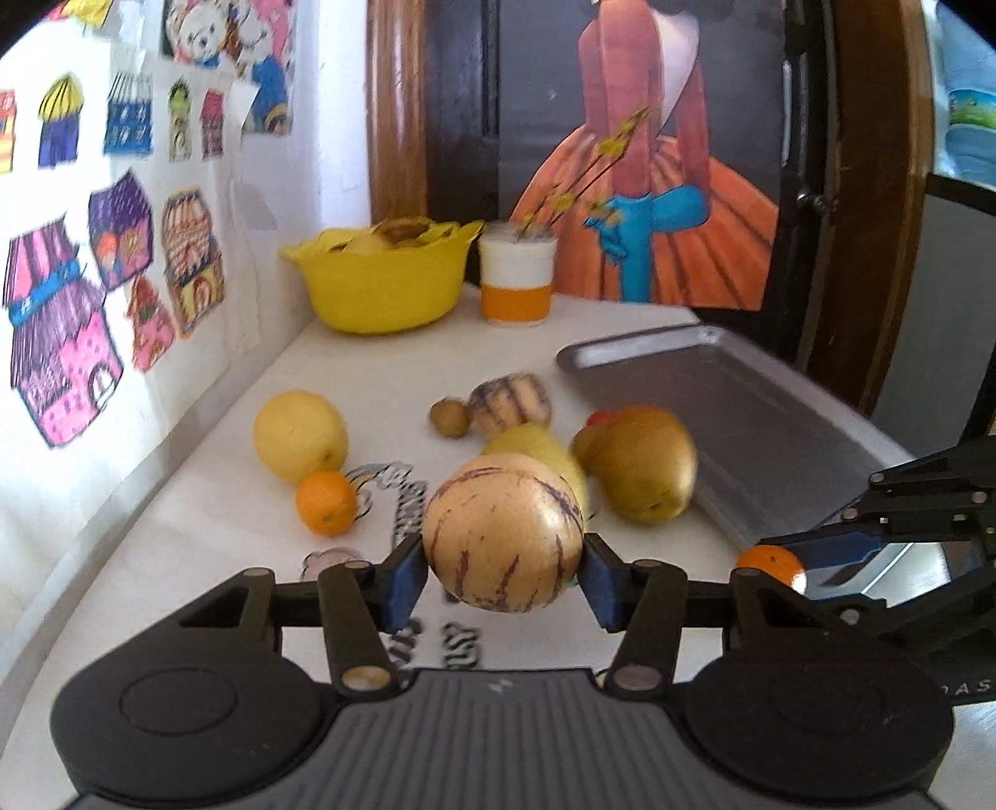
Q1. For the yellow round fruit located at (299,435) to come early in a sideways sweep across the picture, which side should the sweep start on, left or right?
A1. left

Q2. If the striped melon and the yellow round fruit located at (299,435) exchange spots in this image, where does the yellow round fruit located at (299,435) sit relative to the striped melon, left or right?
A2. right

